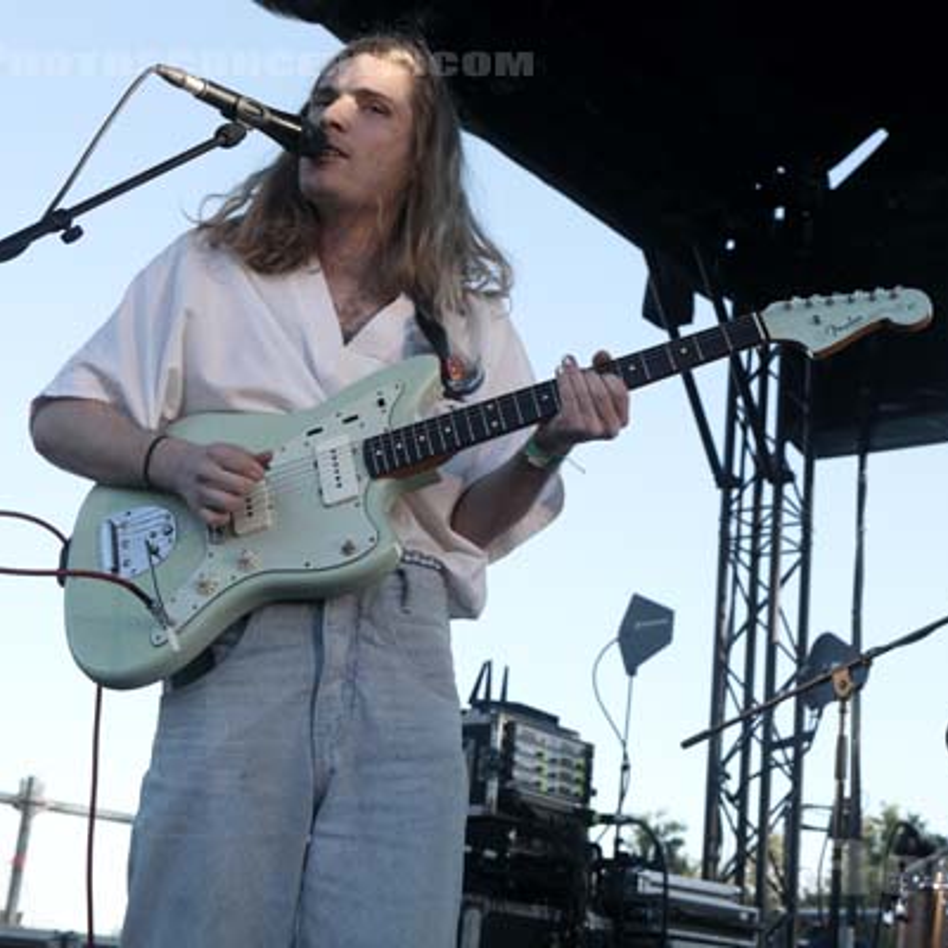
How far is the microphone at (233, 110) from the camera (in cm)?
259.0
